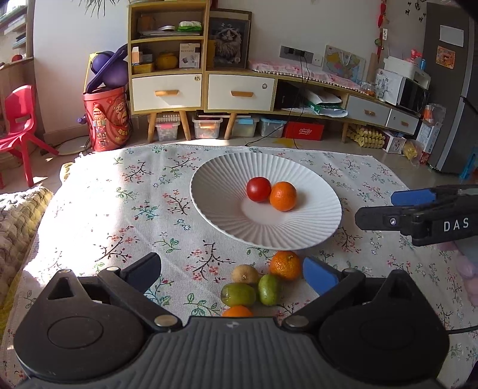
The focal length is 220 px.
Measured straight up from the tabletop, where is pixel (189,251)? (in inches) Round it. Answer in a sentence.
It's 0 inches up.
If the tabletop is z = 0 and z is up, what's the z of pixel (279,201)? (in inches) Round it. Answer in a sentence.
It's 1 inch up.
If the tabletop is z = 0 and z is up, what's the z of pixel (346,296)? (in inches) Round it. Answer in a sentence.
Its height is 6 inches.
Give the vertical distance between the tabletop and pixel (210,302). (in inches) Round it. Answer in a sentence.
Its height is 0 inches.
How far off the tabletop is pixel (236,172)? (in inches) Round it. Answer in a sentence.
It's 1 inch up.
